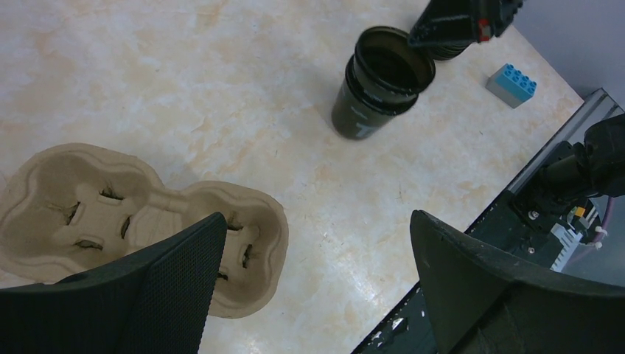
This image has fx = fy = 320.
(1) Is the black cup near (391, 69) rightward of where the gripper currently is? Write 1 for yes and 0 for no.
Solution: 1
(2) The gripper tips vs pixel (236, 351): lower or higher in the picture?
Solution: higher
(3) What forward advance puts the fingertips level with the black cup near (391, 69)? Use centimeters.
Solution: 25.3
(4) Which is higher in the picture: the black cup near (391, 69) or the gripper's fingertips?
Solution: the black cup near (391, 69)
